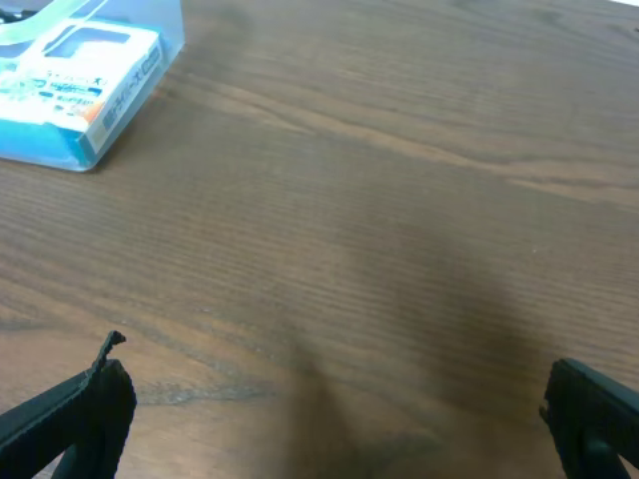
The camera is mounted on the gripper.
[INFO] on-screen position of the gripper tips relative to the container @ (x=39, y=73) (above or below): below
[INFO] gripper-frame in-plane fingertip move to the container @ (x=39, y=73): 197 millimeters left, 53 millimeters up
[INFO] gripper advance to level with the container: 227 millimeters
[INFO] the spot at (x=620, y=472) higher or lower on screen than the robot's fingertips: lower
